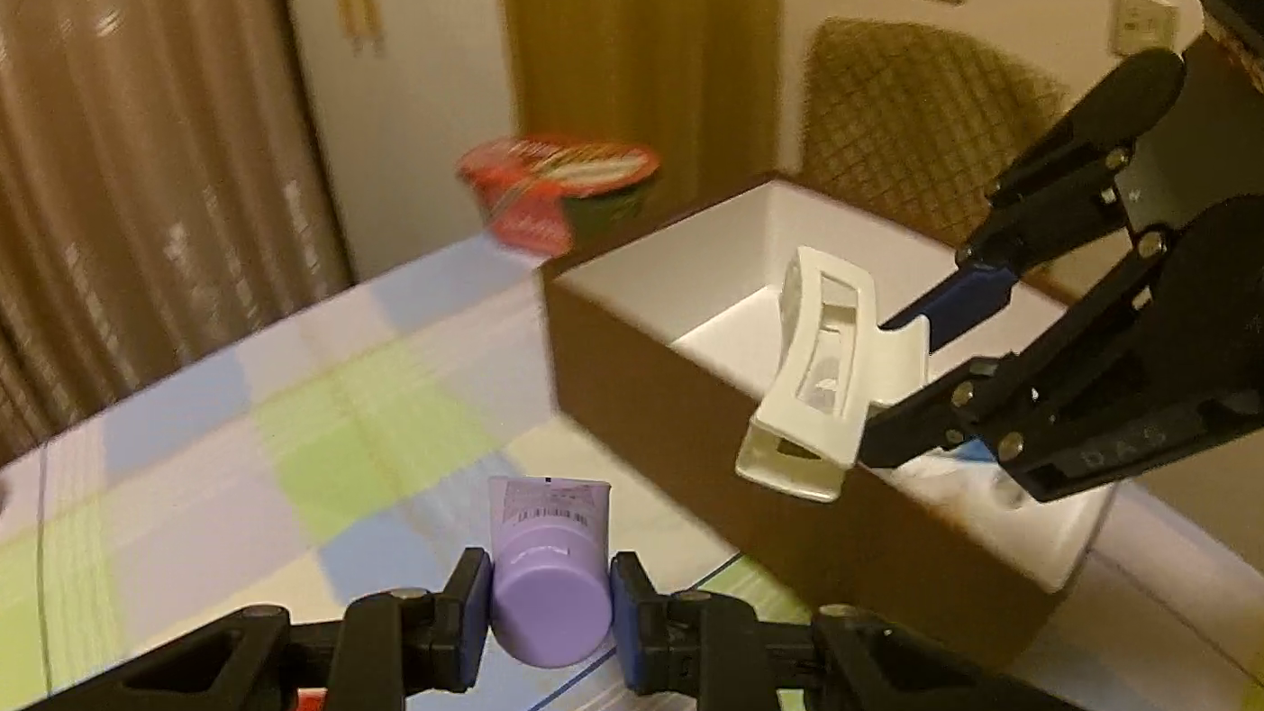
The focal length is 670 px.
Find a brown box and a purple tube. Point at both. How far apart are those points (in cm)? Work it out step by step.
Brown box: at (657, 361), depth ~ 34.5 cm
Purple tube: at (549, 569), depth ~ 13.8 cm
Gap across the image ~ 7.8 cm
Depth gap = 34.5 - 13.8 = 20.7 cm
Straight-line distance = sqrt(gap across the image**2 + depth gap**2) = sqrt(7.8**2 + 20.7**2) = 22.1 cm
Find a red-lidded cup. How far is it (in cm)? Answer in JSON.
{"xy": [562, 190], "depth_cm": 56.0}
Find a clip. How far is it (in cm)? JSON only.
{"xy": [823, 393], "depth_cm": 18.9}
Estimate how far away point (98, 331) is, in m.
1.223
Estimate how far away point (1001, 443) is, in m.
0.128
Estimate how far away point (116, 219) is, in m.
1.165
